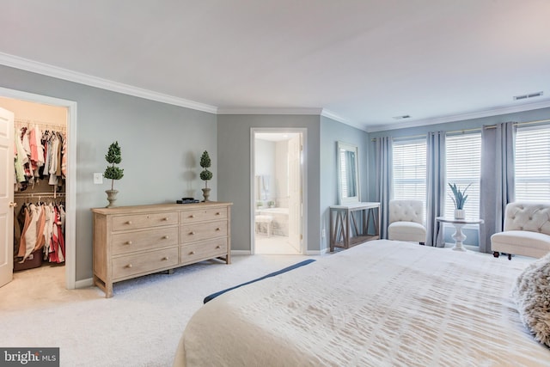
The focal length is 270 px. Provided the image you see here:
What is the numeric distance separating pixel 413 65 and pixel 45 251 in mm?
5254

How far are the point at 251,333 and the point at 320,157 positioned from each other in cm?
374

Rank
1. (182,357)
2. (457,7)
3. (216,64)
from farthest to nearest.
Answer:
(216,64)
(457,7)
(182,357)

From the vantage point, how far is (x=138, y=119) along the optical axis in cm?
359

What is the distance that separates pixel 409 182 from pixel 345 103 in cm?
241

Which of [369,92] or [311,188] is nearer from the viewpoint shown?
[369,92]

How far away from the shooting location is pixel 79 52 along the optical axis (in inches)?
101

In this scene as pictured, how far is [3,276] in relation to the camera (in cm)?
313

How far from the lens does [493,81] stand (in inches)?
129

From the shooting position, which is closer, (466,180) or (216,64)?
(216,64)

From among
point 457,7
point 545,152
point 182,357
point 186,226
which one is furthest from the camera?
point 545,152

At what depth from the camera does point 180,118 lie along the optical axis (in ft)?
13.2

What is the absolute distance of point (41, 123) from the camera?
13.0 feet

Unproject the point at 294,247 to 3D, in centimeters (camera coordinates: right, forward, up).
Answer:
(35, 498, -117)

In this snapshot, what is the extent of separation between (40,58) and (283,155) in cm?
518

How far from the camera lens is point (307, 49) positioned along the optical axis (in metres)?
2.51

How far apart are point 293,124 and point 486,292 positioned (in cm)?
359

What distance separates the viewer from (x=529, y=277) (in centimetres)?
115

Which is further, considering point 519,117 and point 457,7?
point 519,117

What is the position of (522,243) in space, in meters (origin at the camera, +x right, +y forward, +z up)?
(3.32, 3.66, -0.81)

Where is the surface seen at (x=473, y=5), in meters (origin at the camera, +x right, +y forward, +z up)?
(1.36, 1.88, 1.22)

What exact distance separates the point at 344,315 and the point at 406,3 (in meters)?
2.01

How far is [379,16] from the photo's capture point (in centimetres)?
201
